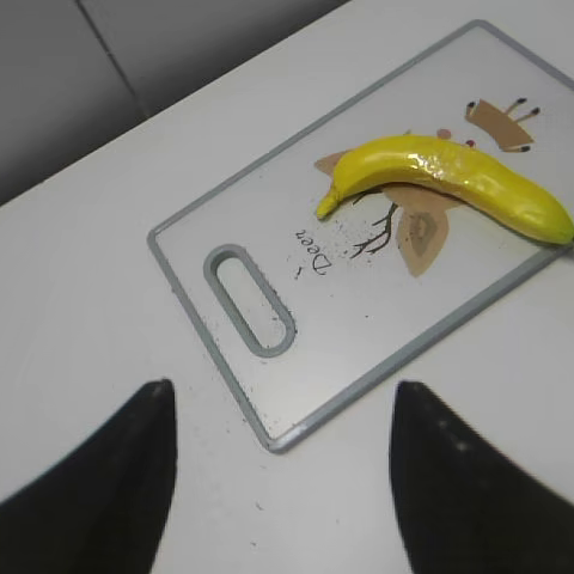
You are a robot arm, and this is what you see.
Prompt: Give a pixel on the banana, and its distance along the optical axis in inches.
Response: (460, 181), 16.7 inches

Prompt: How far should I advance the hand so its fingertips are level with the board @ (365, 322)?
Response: 11.1 inches.

